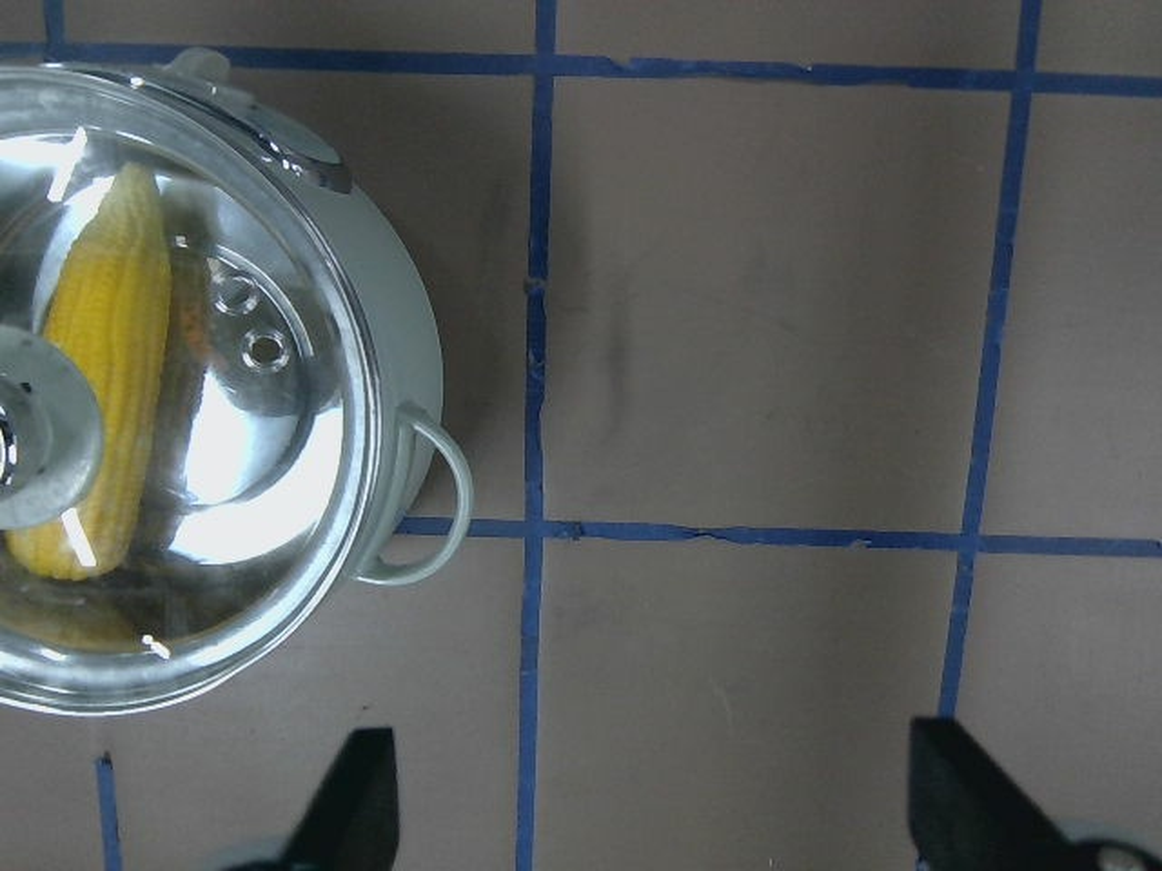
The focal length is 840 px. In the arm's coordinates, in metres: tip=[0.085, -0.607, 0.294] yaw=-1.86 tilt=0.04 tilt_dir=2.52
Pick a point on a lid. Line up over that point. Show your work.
Lid: at (187, 385)
Where the gripper would land: (617, 471)
Gap right in the picture ≈ -0.203 m
Gap up in the picture ≈ 0.053 m
Picture right, in the arm's axes = (cos(yaw), sin(yaw)) = (cos(-1.86), sin(-1.86)) = (-0.285, -0.958)
Picture up, in the arm's axes = (-sin(yaw), cos(yaw)) = (0.958, -0.285)
Move = gap right × picture right + gap up × picture up = -0.203 × (-0.285, -0.958) + 0.053 × (0.958, -0.285) = (0.109, 0.179) m
Target = tip + move = (0.085, -0.607) + (0.109, 0.179) = (0.194, -0.428) m
Distance to move = √(0.109² + 0.179²) = 0.210 m
Already lined up (within 0.02 m)? 0.210 ≥ 0.02, so no
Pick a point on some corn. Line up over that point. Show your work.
Corn: at (106, 322)
Where the gripper would land: (617, 471)
Gap right in the picture ≈ -0.213 m
Gap up in the picture ≈ 0.084 m
Picture right, in the arm's axes = (cos(yaw), sin(yaw)) = (cos(-1.86), sin(-1.86)) = (-0.285, -0.958)
Picture up, in the arm's axes = (-sin(yaw), cos(yaw)) = (0.958, -0.285)
Move = gap right × picture right + gap up × picture up = -0.213 × (-0.285, -0.958) + 0.084 × (0.958, -0.285) = (0.141, 0.180) m
Target = tip + move = (0.085, -0.607) + (0.141, 0.180) = (0.226, -0.427) m
Distance to move = √(0.141² + 0.180²) = 0.229 m
Already lined up (within 0.02 m)? 0.229 ≥ 0.02, so no
